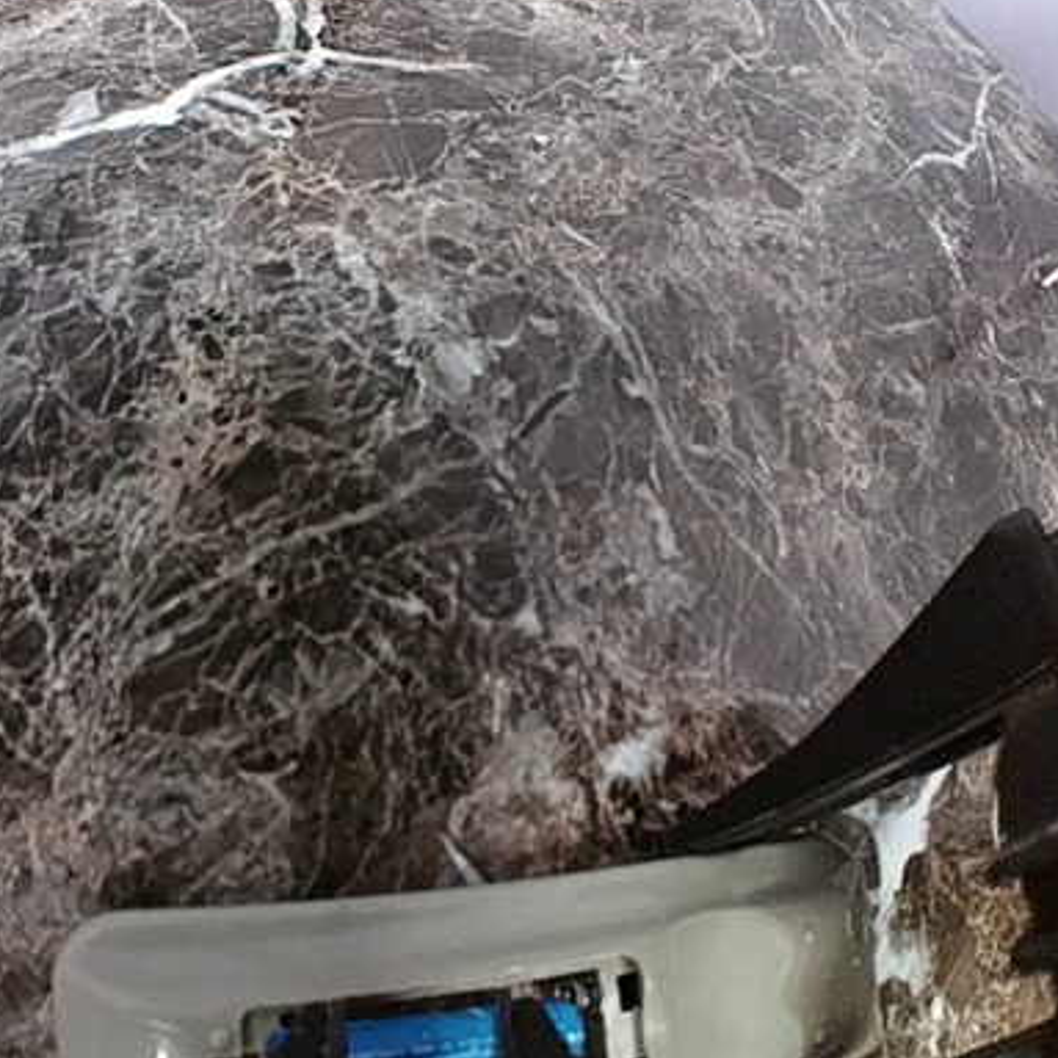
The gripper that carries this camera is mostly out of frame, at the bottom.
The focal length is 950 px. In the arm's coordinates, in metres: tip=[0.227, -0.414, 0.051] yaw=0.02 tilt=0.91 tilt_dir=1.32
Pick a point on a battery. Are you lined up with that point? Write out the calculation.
Battery: pixel (407, 1056)
Where the gripper would land, going straight down: (381, 1031)
Offset right in the image ≈ 0.003 m
Offset up in the image ≈ -0.004 m
Image right, in the arm's axes = (cos(yaw), sin(yaw)) = (cos(0.02), sin(0.02)) = (1.000, 0.020)
Image up, in the arm's axes = (-sin(yaw), cos(yaw)) = (-0.020, 1.000)
Move = offset right × image right + offset up × image up = 0.003 × (1.000, 0.020) + (-0.004) × (-0.020, 1.000) = (0.003, -0.004) m
Goal = tip + move = (0.227, -0.414) + (0.003, -0.004) = (0.230, -0.418) m
Length of the move = √(0.003² + (-0.004)²) = 0.005 m
Lined up (within 0.02 m)? 0.005 < 0.02, so yes
